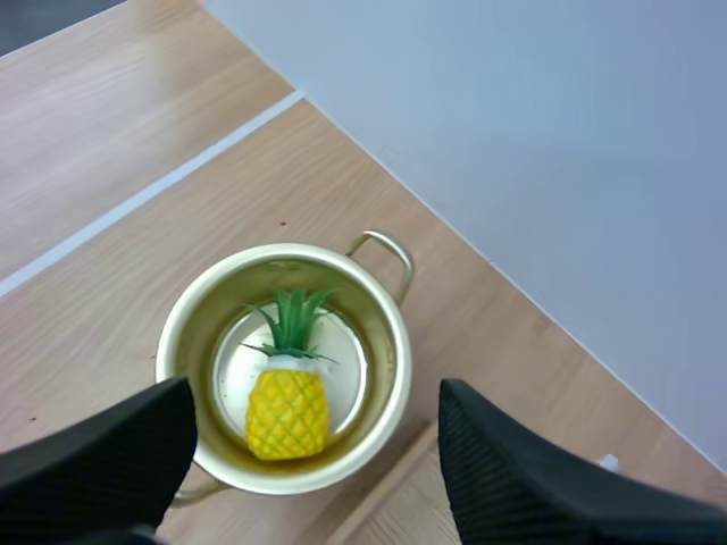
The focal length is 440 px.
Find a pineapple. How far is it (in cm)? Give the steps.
Pixel: (286, 420)
Edge pixels: (286, 459), (288, 293)
Span in pixels = √((288 − 286)² + (459 − 293)²) = 166 px
True span ≈ 11.6 cm
Depth = focal length × true span ÷ span in pixels = 440 × 11.6 ÷ 166 = 30.7 cm
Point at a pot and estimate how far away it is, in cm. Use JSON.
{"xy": [208, 326], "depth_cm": 32.3}
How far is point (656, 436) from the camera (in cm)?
37.0
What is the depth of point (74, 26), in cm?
45.6
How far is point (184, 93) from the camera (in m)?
0.44
